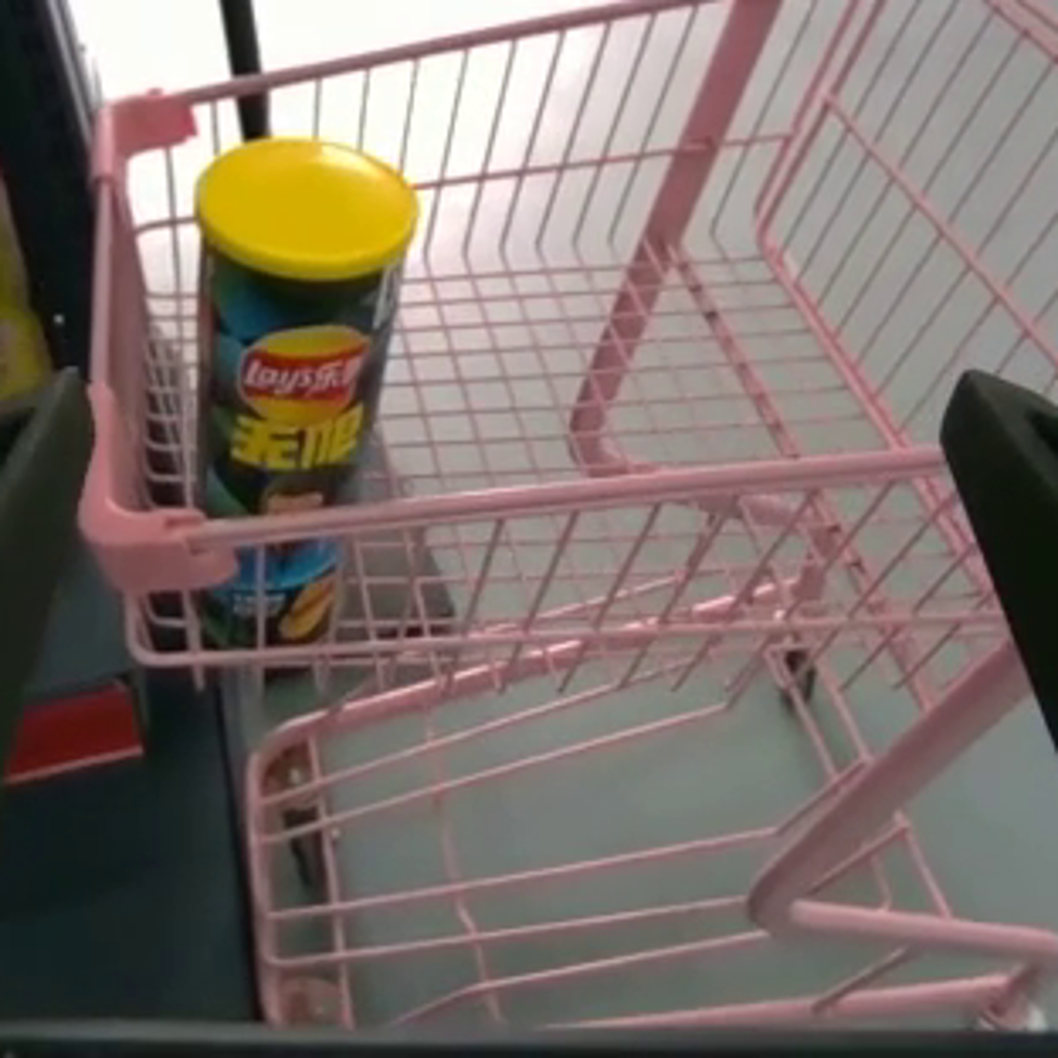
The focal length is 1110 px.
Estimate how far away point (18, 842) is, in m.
0.90
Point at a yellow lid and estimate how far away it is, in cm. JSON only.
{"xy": [306, 208], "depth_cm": 32.7}
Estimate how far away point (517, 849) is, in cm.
101.6
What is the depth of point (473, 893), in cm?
96.4
